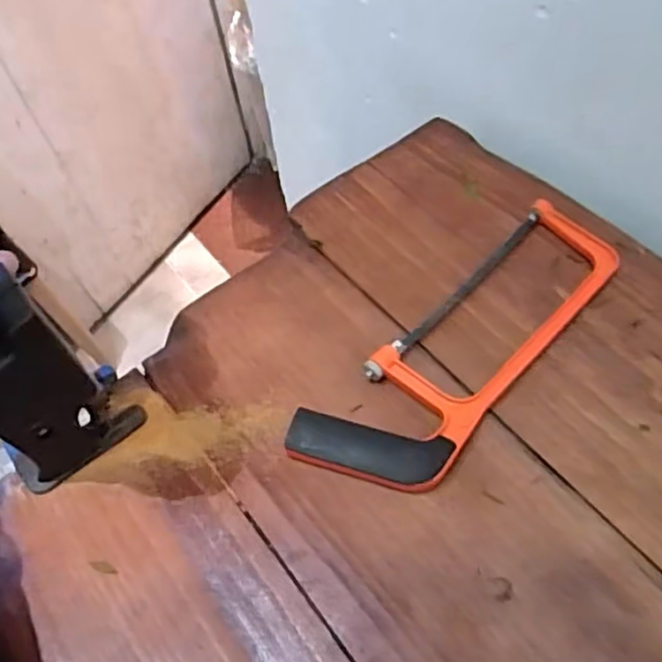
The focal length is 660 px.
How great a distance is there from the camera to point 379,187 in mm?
520

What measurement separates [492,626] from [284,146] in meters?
0.724

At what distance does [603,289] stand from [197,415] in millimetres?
281

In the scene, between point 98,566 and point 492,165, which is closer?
point 98,566

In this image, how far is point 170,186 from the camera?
5.684ft

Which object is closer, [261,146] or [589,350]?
[589,350]

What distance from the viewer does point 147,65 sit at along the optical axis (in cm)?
148.6

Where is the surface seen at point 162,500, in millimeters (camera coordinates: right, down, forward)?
(-100, 101, 395)

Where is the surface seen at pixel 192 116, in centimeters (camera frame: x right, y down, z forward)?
(-35.2, -54.5, 168.6)

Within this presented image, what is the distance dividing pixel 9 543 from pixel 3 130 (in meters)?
1.076

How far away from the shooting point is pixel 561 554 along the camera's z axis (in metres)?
0.358

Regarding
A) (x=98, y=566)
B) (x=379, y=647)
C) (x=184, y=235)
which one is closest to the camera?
(x=379, y=647)

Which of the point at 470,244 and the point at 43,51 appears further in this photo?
the point at 43,51

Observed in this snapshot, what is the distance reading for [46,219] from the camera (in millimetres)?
1418

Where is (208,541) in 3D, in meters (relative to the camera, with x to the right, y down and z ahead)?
(-0.070, 0.120, 0.379)

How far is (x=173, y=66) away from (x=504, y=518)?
57.89 inches

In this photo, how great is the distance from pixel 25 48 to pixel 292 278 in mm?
1009

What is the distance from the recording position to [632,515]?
0.365m

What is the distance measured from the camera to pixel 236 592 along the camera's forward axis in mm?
362

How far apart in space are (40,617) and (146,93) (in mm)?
1391

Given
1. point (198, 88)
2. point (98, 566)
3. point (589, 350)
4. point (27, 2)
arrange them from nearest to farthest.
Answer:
point (98, 566) → point (589, 350) → point (27, 2) → point (198, 88)

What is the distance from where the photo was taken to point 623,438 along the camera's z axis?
1.276ft

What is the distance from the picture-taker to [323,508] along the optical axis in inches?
15.05
